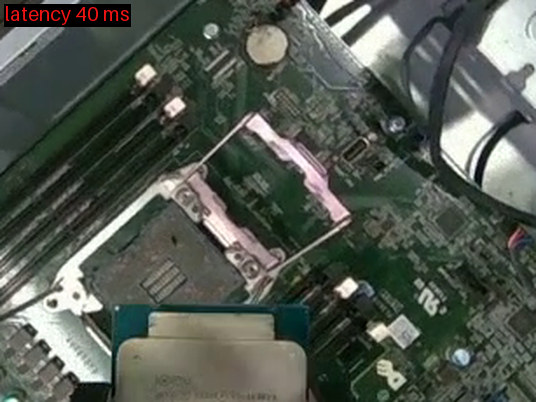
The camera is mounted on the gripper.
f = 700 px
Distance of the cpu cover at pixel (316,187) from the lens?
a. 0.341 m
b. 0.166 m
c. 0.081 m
a
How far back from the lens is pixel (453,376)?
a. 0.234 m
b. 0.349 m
b
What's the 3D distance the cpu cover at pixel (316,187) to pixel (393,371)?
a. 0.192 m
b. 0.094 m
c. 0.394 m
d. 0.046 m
b
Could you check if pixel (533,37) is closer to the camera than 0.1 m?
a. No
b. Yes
a
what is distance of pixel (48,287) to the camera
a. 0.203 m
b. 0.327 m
b
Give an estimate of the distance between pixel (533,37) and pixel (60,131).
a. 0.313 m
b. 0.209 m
b
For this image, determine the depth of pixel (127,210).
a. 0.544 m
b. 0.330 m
b
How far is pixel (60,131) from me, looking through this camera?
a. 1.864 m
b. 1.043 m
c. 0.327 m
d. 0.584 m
c
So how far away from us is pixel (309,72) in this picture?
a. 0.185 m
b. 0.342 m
b
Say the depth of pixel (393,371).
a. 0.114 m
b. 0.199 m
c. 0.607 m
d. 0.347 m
d
